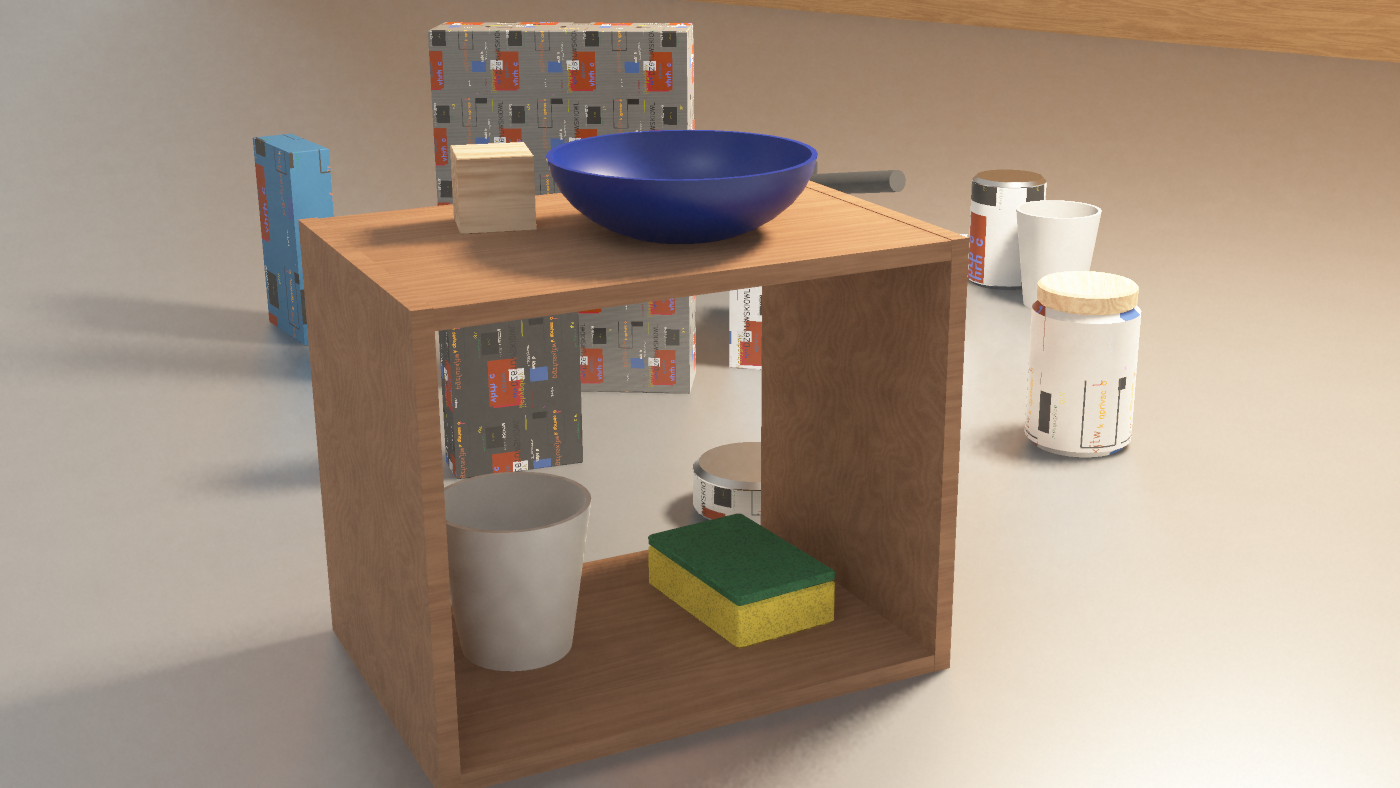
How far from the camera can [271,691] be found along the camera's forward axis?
93.4 cm

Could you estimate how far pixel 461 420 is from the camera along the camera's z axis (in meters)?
1.220

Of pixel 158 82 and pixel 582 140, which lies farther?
pixel 158 82

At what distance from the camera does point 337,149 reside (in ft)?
8.119

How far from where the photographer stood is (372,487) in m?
0.863

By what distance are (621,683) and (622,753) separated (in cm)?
5.6

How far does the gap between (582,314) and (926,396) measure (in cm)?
53.4

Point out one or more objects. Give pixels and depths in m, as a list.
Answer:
- cup (1054,240): 1.609 m
- jar (1082,363): 1.238 m

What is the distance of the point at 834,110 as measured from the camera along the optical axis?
2.776m

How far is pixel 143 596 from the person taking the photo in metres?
1.050

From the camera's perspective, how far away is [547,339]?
122.3 cm

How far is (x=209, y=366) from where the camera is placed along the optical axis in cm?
149.2

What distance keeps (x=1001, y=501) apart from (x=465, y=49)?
54.6 cm

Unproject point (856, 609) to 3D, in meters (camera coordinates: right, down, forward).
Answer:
(0.092, 0.127, 1.003)

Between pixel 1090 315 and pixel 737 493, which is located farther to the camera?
pixel 1090 315

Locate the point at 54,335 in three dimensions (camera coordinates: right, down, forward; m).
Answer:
(-0.602, -0.055, 1.586)

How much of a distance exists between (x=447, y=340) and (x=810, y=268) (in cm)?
43.4

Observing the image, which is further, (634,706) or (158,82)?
(158,82)
